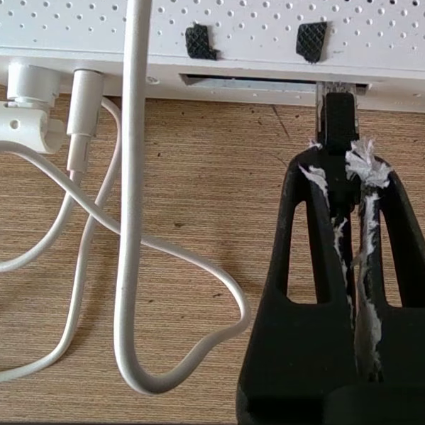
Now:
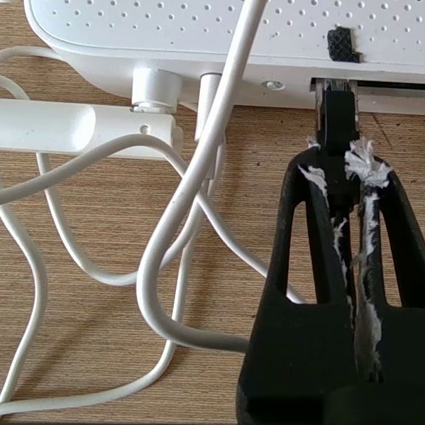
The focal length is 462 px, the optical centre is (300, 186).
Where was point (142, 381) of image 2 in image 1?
[45, 360]
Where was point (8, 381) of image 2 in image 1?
out of view
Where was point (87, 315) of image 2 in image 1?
out of view
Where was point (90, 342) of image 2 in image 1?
out of view
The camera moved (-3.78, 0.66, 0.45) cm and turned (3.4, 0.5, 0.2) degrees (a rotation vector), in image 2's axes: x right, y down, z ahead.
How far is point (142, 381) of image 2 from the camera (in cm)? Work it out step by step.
In image 1: (45, 360)
Lens distortion: small
With the camera's turn undone = (45, 360) rotated by (-3.4, -0.5, -0.2) degrees = (34, 394)
Parallax in x = 34 - 142 = -108 px
Pixels from centre = 34 - 300 = -266 px
Depth = (focal length · move right - pixels from centre · move ahead) / parallax = (462 · (-3.78) - (-266) · 0.45) / (-108) = (-1746.36 - (-119.7)) / (-108) = -1626.66 / (-108) = 15.1 cm
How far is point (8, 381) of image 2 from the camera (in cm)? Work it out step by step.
In image 1: out of view, so can't triangulate
Depth ≈ 14.5 cm
